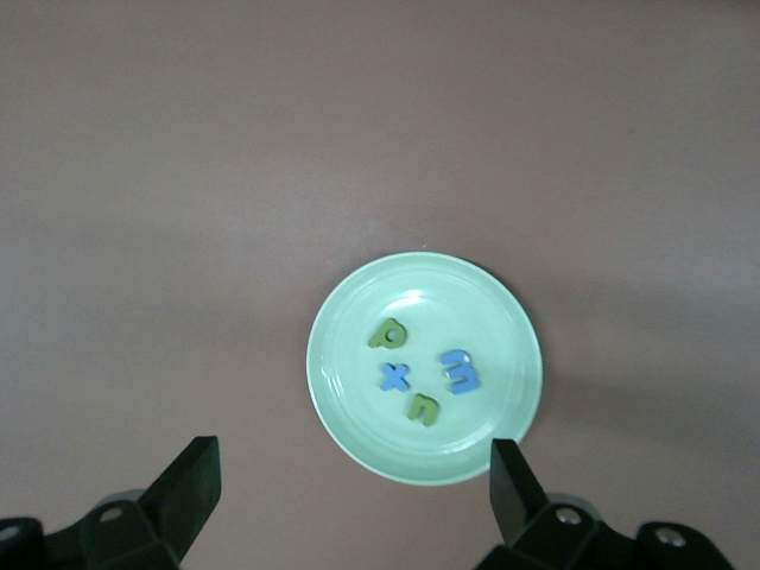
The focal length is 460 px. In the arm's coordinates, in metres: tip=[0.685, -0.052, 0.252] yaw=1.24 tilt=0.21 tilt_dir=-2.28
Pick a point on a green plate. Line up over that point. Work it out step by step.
Green plate: pixel (425, 434)
Going straight down, the gripper lands at: (427, 355)
Offset right in the image ~ -0.003 m
Offset up in the image ~ -0.070 m
Image right, in the arm's axes = (cos(yaw), sin(yaw)) = (cos(1.24), sin(1.24)) = (0.325, 0.946)
Image up, in the arm's axes = (-sin(yaw), cos(yaw)) = (-0.946, 0.325)
Move = offset right * image right + offset up * image up = -0.003 * (0.325, 0.946) + (-0.070) * (-0.946, 0.325) = (0.065, -0.026) m
Goal = tip + move = (0.685, -0.052) + (0.065, -0.026) = (0.750, -0.078) m
Distance to move = sqrt(0.065**2 + (-0.026)**2) = 0.070 m
Lined up already (within 0.02 m)? 0.070 >= 0.02, so no
